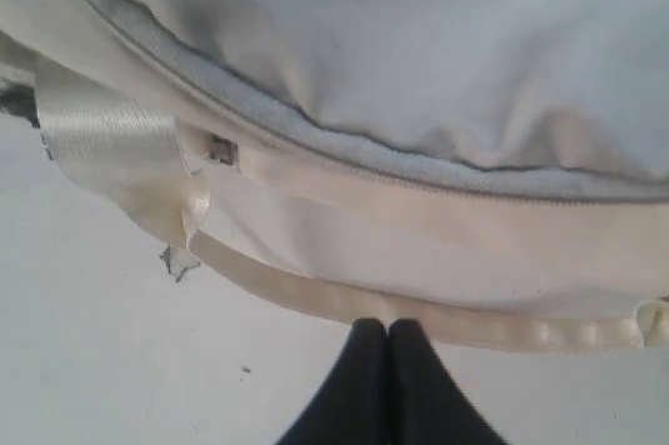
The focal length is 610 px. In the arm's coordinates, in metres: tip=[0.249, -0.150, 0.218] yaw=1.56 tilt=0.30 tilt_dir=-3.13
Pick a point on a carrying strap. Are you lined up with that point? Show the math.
Carrying strap: pixel (114, 144)
Spot straight below the gripper: (383, 239)
Gap right in the picture ≈ -0.083 m
Gap up in the picture ≈ 0.044 m
Picture right, in the arm's axes = (cos(yaw), sin(yaw)) = (cos(1.56), sin(1.56)) = (0.011, 1.000)
Picture up, in the arm's axes = (-sin(yaw), cos(yaw)) = (-1.000, 0.011)
Move = gap right · picture right + gap up · picture up = -0.083 · (0.011, 1.000) + 0.044 · (-1.000, 0.011) = (-0.045, -0.083) m
New position = tip + move = (0.249, -0.150) + (-0.045, -0.083) = (0.204, -0.233) m
Distance to move = √((-0.045)² + (-0.083)²) = 0.094 m
Lined up (within 0.02 m)? 0.094 ≥ 0.02, so no
